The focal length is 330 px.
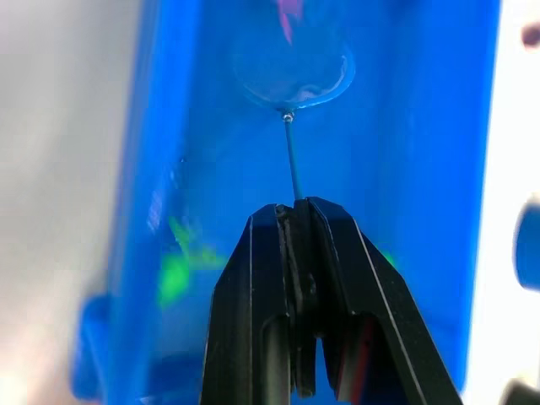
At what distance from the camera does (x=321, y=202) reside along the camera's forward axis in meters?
0.085

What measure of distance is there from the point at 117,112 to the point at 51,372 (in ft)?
0.374

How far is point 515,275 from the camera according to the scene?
32.7 centimetres

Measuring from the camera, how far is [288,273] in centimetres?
6.6

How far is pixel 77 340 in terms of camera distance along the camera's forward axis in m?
0.141

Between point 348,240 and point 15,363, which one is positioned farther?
point 15,363

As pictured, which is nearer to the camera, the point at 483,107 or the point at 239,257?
the point at 239,257

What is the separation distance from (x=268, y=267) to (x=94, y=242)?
0.112 m

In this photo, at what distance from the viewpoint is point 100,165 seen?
0.473 ft

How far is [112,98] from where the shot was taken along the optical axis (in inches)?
5.69

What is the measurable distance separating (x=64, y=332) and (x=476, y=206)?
0.712 ft

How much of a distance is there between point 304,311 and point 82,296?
0.399 feet

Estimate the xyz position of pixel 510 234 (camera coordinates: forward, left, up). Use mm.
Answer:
(323, -239, -35)

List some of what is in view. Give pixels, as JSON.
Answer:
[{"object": "net", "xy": [290, 79]}]

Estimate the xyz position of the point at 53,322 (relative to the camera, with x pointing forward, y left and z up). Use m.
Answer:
(0.137, 0.091, -0.052)

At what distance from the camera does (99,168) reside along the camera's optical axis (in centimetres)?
14.4

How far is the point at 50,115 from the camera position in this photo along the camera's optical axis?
135mm

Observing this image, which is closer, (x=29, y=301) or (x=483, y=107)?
(x=29, y=301)
